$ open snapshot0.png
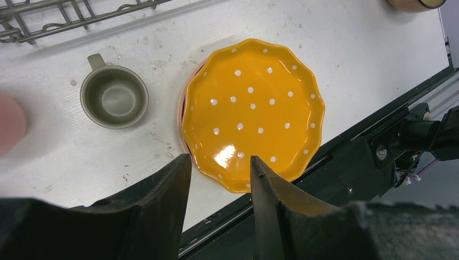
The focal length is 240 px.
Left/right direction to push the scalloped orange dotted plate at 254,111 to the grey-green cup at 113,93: left.
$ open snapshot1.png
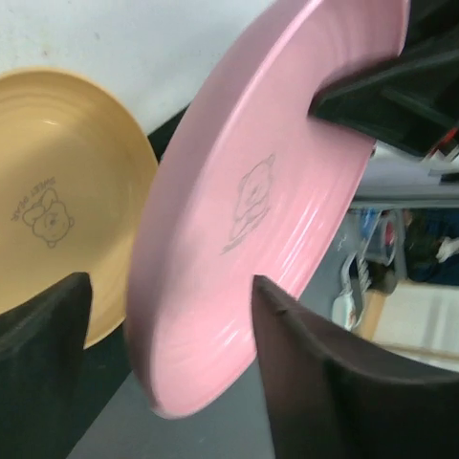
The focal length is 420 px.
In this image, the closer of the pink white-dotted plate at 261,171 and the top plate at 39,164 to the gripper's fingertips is the pink white-dotted plate.
